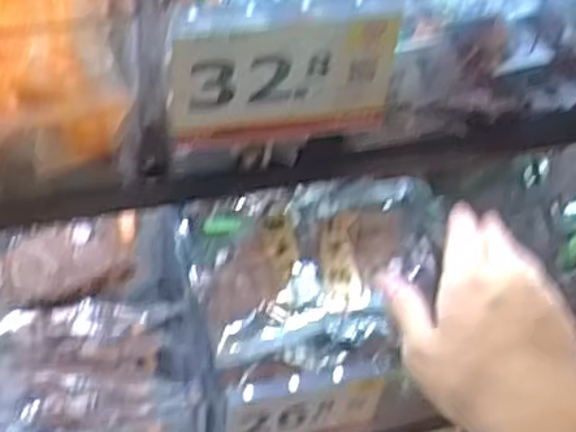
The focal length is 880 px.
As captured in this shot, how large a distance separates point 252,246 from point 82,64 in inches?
9.21

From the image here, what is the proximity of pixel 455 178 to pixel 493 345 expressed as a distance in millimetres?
296

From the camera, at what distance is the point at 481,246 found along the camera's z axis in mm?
496

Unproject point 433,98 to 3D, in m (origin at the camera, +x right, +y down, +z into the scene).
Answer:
(0.065, -0.052, 0.391)

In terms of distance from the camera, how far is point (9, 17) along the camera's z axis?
34.6 centimetres

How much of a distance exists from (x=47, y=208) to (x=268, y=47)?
12.3 centimetres

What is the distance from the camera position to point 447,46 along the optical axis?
1.223ft

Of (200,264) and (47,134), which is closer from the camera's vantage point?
(47,134)

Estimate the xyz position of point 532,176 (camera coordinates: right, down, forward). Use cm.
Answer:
(16.1, -2.6, 57.5)

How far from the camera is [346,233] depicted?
22.45 inches

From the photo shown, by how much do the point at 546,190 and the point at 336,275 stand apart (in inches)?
5.82

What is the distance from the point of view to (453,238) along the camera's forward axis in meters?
0.500

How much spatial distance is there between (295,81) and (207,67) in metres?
0.038

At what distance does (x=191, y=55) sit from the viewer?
33.3cm

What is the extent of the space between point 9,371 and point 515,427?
28.5 cm

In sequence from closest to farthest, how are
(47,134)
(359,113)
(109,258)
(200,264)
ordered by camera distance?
(47,134)
(359,113)
(109,258)
(200,264)

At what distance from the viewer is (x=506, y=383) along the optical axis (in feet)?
1.343

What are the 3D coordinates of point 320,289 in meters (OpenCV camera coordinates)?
(0.020, 0.045, 0.532)

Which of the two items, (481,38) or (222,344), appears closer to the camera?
(481,38)

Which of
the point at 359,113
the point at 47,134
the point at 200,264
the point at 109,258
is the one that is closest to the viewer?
the point at 47,134

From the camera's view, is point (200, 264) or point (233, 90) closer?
point (233, 90)

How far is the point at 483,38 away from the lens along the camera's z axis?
37.5 centimetres

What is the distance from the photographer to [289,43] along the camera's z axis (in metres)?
0.342
